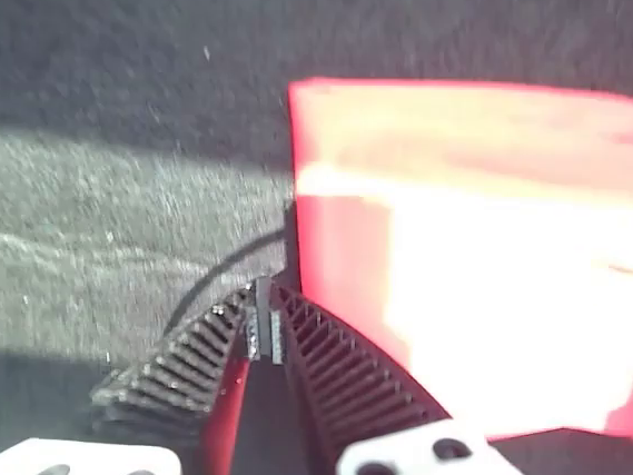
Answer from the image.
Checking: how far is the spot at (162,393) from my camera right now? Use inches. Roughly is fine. 4 inches
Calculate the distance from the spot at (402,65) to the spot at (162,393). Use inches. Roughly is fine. 4 inches
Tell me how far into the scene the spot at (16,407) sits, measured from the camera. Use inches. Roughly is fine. 8 inches
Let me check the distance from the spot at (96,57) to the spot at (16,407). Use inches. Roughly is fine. 6 inches
